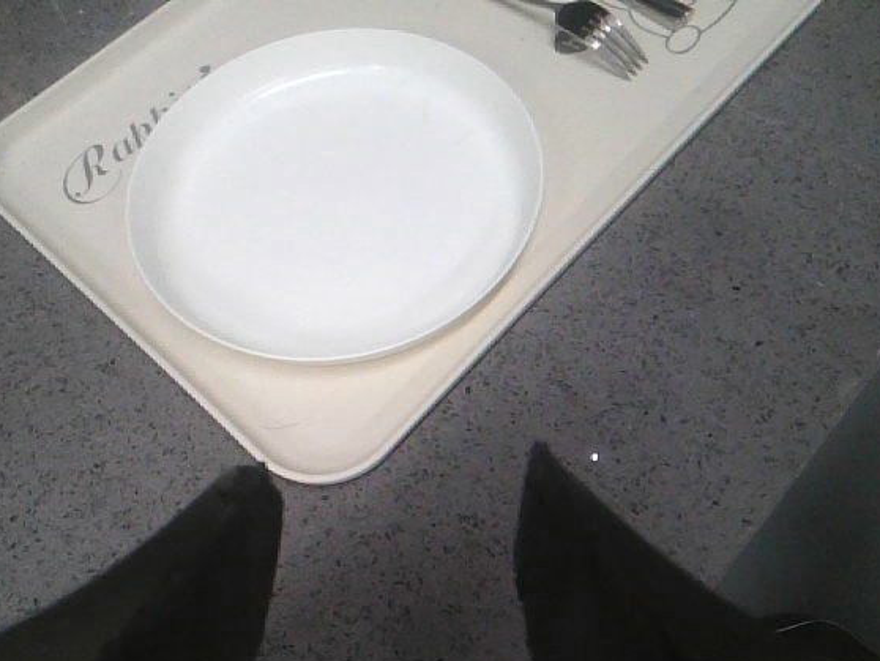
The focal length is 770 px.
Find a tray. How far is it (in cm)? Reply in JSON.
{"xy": [52, 166], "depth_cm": 38.6}
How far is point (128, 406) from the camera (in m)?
0.319
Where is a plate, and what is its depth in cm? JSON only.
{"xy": [336, 196], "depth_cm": 35.8}
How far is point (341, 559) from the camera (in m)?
0.280
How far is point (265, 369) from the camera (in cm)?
31.8
